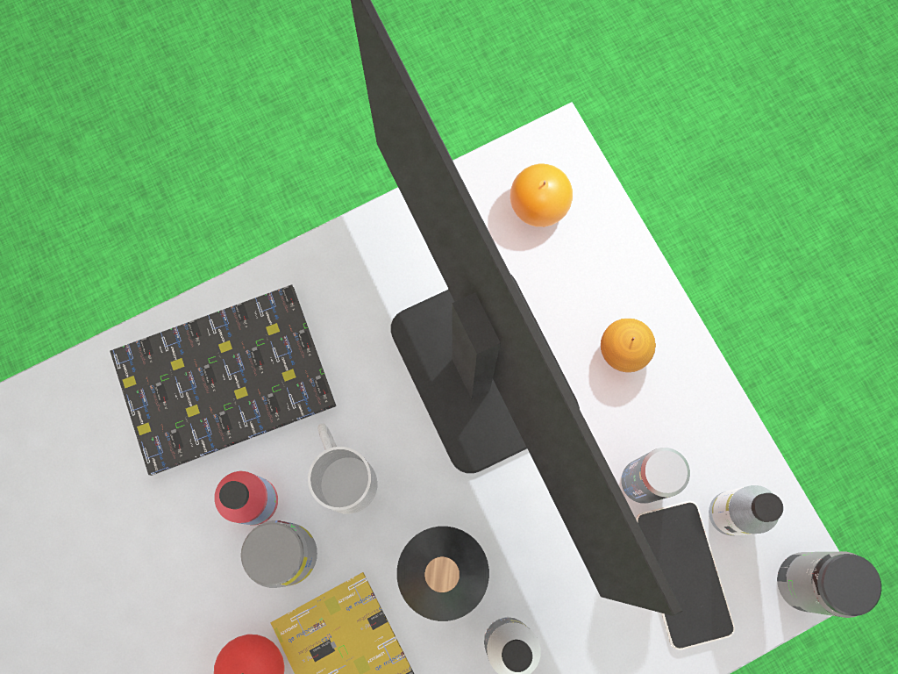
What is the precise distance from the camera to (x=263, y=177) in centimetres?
193.5

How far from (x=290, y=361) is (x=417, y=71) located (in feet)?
3.205

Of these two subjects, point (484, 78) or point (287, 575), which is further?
point (484, 78)

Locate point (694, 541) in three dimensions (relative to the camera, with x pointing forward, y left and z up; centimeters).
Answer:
(115.4, -28.9, -24.1)

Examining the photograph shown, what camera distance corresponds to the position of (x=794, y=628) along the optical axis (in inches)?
44.89

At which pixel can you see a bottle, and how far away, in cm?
[745,511], 105.1 cm

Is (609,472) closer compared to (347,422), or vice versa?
(609,472)

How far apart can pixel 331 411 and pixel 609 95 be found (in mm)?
1071

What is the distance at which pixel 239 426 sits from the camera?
46.53 inches

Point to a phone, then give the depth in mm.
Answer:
[688, 575], 1146 mm

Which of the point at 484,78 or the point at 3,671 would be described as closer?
the point at 3,671

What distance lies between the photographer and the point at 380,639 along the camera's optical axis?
3.693 feet

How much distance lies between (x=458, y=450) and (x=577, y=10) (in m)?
1.189

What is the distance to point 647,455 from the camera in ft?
3.461

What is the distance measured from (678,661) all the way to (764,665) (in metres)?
0.696

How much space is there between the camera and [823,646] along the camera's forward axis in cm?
173.7

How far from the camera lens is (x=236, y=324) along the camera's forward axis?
1.210 meters

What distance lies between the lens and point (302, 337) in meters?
1.206

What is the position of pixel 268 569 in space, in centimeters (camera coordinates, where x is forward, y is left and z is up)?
(105.6, 19.4, -25.0)
